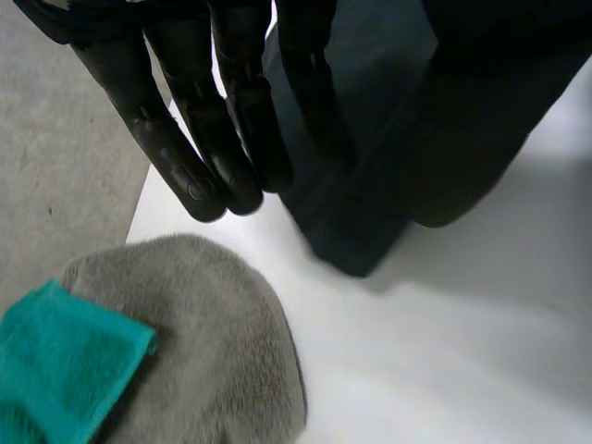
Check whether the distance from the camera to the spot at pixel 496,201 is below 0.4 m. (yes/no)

Yes

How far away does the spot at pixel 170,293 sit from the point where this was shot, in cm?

Estimated at 28.4 cm.

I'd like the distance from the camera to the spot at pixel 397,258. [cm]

It's about 18.0 cm away.

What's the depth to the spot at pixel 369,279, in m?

Approximately 0.188 m.

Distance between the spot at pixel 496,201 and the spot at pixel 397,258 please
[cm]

About 5.1 cm, straight-line.

